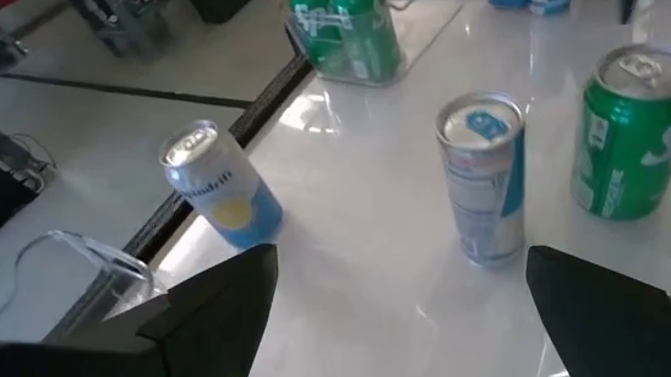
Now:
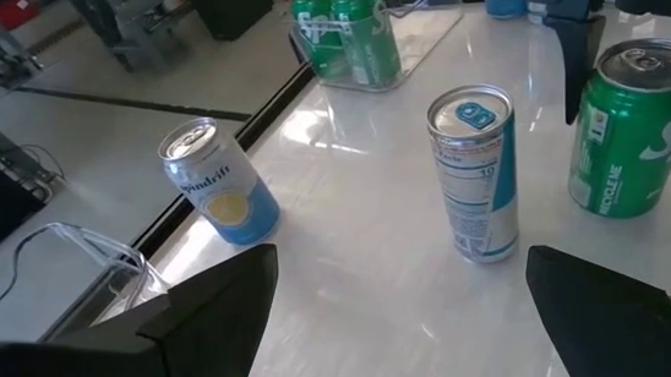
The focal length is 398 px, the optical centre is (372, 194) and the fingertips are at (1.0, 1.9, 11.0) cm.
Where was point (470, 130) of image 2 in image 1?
[481, 141]
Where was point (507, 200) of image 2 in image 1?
[515, 208]
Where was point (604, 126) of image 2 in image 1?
[604, 133]
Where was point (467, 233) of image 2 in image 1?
[474, 238]
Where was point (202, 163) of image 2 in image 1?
[204, 168]
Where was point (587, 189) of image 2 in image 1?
[589, 192]
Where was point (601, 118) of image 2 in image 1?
[602, 125]
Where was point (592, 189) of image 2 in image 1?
[594, 192]
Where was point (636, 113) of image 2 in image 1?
[635, 120]
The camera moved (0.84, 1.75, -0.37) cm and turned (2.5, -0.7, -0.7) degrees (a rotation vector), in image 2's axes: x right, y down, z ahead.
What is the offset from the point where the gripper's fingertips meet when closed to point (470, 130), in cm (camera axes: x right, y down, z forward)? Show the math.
Match in image 1: (481, 141)
Lens distortion: small
Corrected for the turn = (481, 141) rotated by (-2.5, 0.7, 0.7) degrees = (486, 160)
Disparity in y = 160 - 130 = 30 px
Pixels from centre = 160 - 194 = -34 px
Depth = (focal length * move down - pixels from centre * move ahead) / disparity = (398 * 1.75 - (-34) * (-0.37)) / 30 = (696.5 - 12.58) / 30 = 683.92 / 30 = 22.8 cm
Right of the camera = (x - centre x) * depth / focal length = (470 - 372) * 22.8 / 398 = 5.6 cm
Down from the camera = (y - centre y) * depth / focal length = (130 - 194) * 22.8 / 398 = -3.7 cm
Offset = (right, down, depth) - fingertips = (5.6, -3.7, 22.8) - (1.0, 1.9, 11.0) = (4.6, -5.6, 11.8) cm
Would the fingertips close on that exact spot? no
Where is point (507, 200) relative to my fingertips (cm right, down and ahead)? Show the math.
Match in image 1: (515, 208)
Lens distortion: small
Corrected for the turn = (515, 208) rotated by (-2.5, 0.7, 0.7) degrees = (521, 227)
Disparity in y = 227 - 200 = 27 px
Pixels from centre = 227 - 194 = 33 px
Depth = (focal length * move down - pixels from centre * move ahead) / disparity = (398 * 1.75 - 33 * (-0.37)) / 27 = (696.5 - (-12.21)) / 27 = 708.71 / 27 = 26.2 cm
Right of the camera = (x - centre x) * depth / focal length = (507 - 372) * 26.2 / 398 = 8.9 cm
Down from the camera = (y - centre y) * depth / focal length = (200 - 194) * 26.2 / 398 = 0.4 cm
Offset = (right, down, depth) - fingertips = (8.9, 0.4, 26.2) - (1.0, 1.9, 11.0) = (7.9, -1.5, 15.2) cm
Would the fingertips close on that exact spot? no
